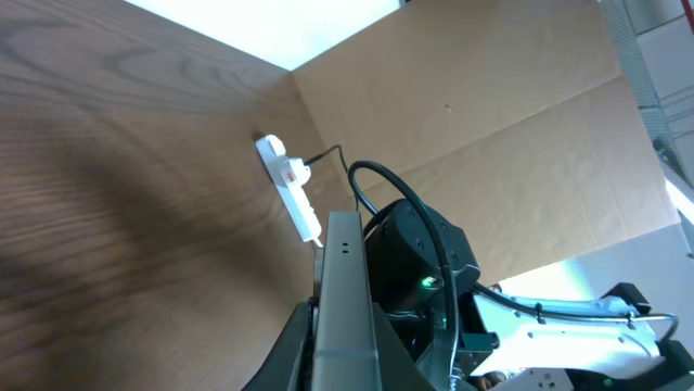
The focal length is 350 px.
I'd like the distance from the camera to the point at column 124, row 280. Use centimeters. about 30 centimeters
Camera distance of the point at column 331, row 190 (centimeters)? about 95 centimeters
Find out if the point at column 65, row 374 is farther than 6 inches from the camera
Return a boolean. true
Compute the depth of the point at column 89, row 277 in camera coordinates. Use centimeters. about 27 centimeters
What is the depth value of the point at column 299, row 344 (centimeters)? about 7 centimeters
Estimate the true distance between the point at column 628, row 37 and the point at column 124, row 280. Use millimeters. about 3643 millimeters
